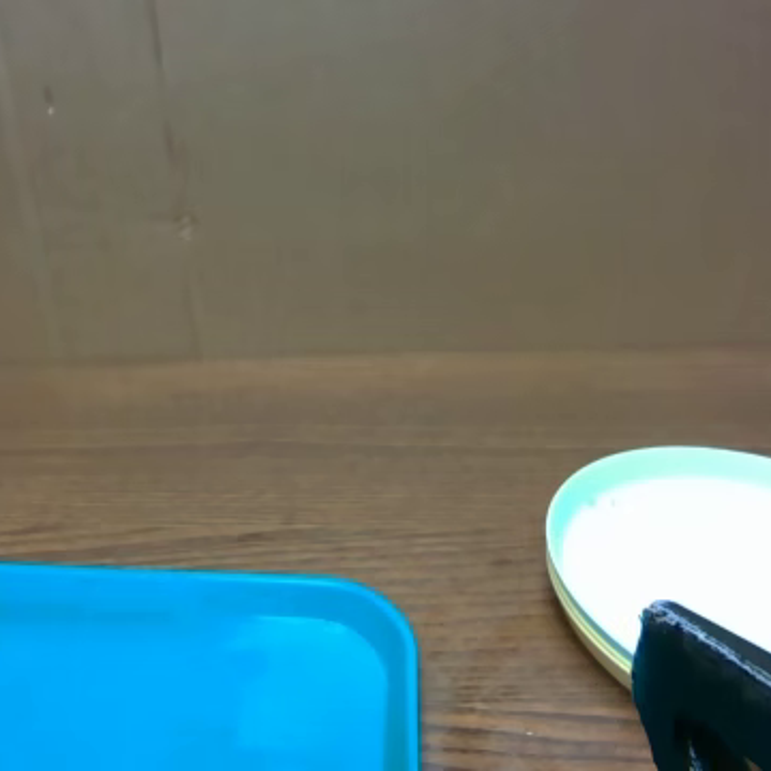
Question: how far forward must the claw go to be level with the top plate at (722, 532)
Answer: 232 millimeters.

Question: Where does the blue plate at (157, 667) sit laterally compared with the fingertips?
Answer: Left: 67 millimeters.

Question: Left of the end effector or right of it, where's the top plate at (722, 532)?
Answer: Right.

Question: How far forward must the end effector still travel before its fingertips draw level with the blue plate at (157, 667)?
Answer: 165 millimeters.

Question: Estimate the vertical offset, in the gripper's own frame, from the end-effector axis to the blue plate at (157, 667).
Answer: Down: 182 millimeters.

